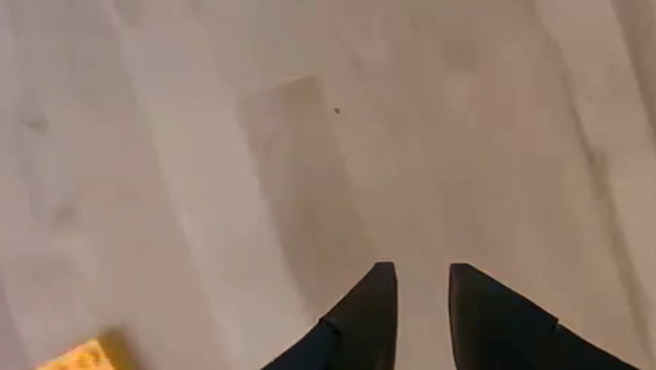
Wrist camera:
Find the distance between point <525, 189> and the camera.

26.4 cm

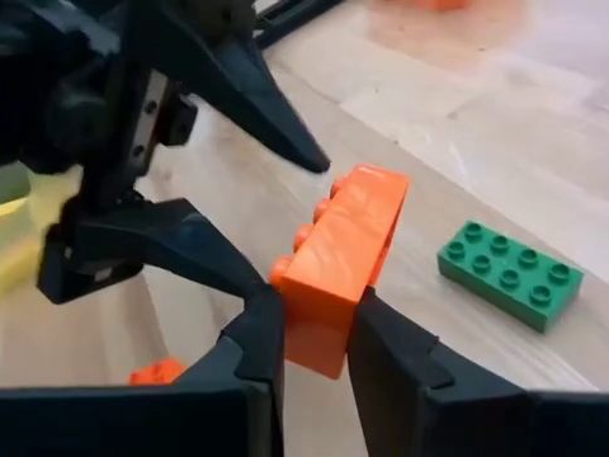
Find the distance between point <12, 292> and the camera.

38.7 cm

